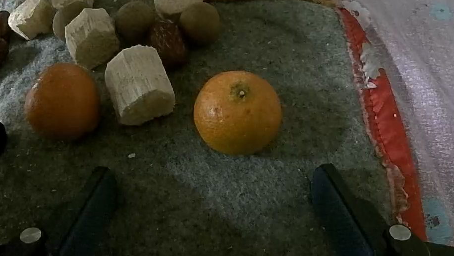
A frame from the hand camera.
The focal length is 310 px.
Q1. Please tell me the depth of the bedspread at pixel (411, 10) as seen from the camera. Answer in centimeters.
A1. 18.8 centimeters

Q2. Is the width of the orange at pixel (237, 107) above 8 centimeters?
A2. No

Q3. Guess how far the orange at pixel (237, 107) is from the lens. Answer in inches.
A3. 4.2 inches

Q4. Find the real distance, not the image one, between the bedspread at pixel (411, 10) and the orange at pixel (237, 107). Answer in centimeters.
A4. 17.6 centimeters

